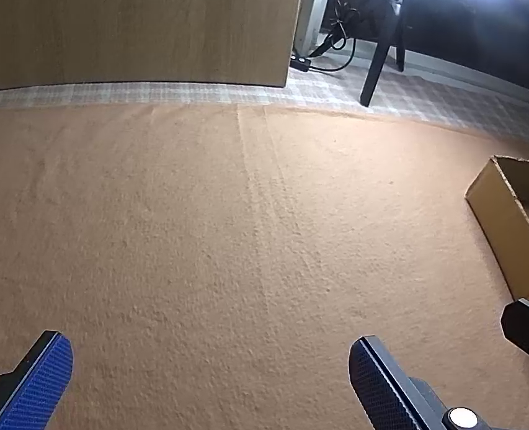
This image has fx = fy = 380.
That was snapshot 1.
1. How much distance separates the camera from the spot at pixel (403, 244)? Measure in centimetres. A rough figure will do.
35 centimetres.
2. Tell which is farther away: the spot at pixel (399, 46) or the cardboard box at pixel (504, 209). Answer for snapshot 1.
The spot at pixel (399, 46).
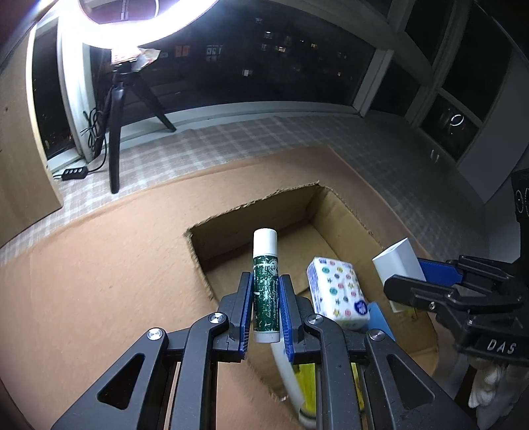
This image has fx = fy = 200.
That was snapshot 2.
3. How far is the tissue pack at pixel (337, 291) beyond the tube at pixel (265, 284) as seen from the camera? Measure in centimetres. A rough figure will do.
6 centimetres.
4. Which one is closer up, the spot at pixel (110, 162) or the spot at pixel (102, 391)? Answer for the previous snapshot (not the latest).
The spot at pixel (102, 391).
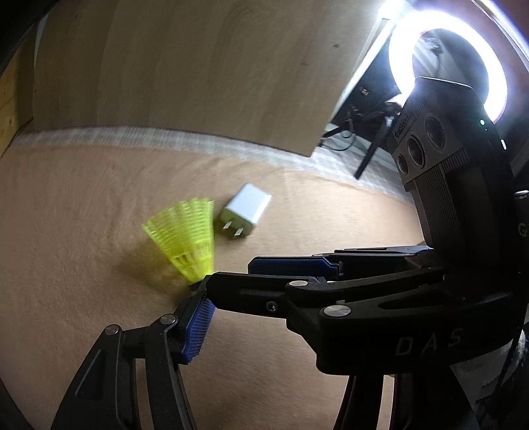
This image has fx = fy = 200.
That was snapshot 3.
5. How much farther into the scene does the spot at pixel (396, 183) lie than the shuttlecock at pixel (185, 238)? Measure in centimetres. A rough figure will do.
35 centimetres.
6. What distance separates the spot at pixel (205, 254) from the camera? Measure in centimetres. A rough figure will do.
15 centimetres.
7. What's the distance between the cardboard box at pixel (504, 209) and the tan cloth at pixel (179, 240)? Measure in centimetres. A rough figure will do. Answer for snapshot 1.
33 centimetres.
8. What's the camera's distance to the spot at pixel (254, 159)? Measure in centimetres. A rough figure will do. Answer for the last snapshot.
29 centimetres.
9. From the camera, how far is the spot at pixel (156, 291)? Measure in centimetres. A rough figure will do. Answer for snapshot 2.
18 centimetres.
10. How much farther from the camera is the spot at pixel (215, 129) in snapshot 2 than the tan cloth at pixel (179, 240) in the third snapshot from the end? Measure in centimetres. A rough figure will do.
9 centimetres.
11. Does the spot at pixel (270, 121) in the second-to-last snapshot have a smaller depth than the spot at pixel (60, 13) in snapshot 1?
No.
